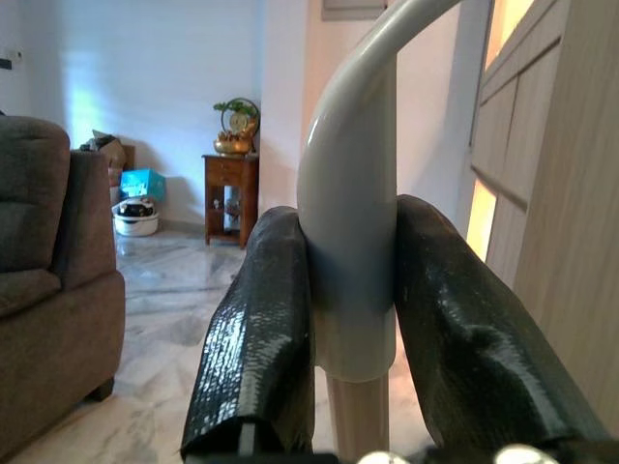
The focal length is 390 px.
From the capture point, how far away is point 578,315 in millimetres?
758

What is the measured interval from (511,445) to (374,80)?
0.073 m

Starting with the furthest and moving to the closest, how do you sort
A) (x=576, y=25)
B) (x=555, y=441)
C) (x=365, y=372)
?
(x=576, y=25), (x=365, y=372), (x=555, y=441)

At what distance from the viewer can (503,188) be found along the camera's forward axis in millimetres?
1025

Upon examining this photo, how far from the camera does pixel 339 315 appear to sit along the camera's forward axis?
8.8 cm

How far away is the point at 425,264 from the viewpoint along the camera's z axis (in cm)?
6.9

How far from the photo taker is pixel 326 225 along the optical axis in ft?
0.259

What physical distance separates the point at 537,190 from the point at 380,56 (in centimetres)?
80.4

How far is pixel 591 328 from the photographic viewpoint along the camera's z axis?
756mm

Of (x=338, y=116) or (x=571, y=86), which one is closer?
(x=338, y=116)

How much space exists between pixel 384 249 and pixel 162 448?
126.6cm

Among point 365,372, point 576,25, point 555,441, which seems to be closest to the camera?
point 555,441

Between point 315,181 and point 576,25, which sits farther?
point 576,25

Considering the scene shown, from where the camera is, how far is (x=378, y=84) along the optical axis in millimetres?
71

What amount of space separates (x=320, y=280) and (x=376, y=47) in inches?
1.84

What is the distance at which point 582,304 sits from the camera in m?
0.753

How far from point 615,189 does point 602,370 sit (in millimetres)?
355

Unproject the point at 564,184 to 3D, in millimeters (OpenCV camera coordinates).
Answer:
(481, -74, 731)

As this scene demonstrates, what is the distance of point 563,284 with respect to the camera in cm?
75.7

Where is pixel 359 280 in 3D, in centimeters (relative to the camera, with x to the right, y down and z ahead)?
(1.1, 1.2, 8.3)

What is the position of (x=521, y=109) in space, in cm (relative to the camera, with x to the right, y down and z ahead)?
(50.5, -27.0, 92.3)

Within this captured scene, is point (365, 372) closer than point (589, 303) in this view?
Yes

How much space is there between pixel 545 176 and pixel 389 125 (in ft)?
2.601
